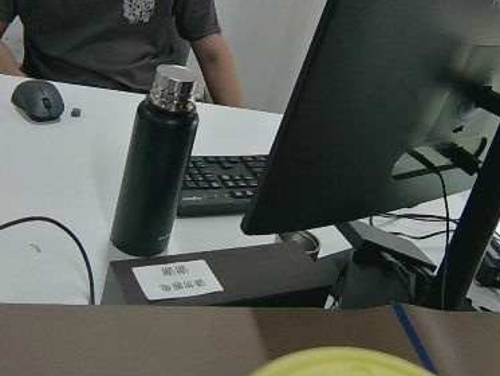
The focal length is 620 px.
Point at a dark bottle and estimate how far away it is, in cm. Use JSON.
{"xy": [157, 164], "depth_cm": 68.9}
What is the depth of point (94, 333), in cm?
47.5
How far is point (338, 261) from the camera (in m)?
0.83
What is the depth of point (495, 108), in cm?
68.2
